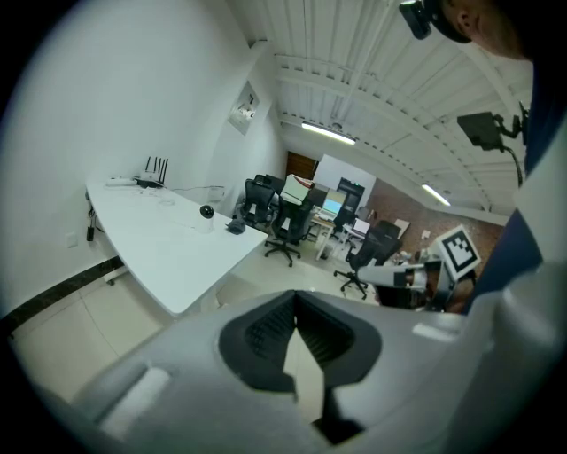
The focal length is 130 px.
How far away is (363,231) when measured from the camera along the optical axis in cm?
244.9

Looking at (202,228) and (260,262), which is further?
(260,262)

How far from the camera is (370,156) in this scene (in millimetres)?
3180

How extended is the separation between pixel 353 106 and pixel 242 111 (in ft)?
6.12

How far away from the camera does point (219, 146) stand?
4.115 ft

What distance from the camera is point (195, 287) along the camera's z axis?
0.26 metres

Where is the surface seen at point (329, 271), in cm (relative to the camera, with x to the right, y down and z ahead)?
(65.7, 78.1, 210.0)

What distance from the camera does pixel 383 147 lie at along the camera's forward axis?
8.285 feet

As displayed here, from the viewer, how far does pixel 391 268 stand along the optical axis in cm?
15.1

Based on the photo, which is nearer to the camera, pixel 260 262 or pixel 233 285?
pixel 233 285

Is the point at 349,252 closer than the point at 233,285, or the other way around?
the point at 233,285

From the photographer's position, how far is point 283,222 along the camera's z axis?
5.926 feet

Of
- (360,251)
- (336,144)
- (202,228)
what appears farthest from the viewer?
(336,144)

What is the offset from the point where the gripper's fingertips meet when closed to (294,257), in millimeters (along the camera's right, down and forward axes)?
(75, 490, 2061)

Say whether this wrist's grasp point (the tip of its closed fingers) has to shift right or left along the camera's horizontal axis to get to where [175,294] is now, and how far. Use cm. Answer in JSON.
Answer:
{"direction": "left", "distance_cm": 25.1}

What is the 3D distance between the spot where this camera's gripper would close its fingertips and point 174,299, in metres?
0.28

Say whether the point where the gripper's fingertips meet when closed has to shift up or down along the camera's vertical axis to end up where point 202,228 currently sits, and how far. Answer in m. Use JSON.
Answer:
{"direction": "up", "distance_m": 0.040}

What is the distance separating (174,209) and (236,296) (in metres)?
0.89

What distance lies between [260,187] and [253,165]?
786 mm

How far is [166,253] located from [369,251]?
74.20 inches

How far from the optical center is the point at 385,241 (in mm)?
1399

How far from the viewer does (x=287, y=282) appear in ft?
5.00

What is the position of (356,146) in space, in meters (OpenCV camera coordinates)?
(1.709, -2.000, 2.912)

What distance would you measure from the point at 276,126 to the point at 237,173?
2.00m

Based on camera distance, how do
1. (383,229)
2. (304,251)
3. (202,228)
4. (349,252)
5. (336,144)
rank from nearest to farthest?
(202,228) → (383,229) → (349,252) → (304,251) → (336,144)

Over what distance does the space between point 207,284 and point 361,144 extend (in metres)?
3.93

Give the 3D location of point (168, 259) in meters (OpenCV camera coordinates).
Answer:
(-0.336, 0.096, 0.290)
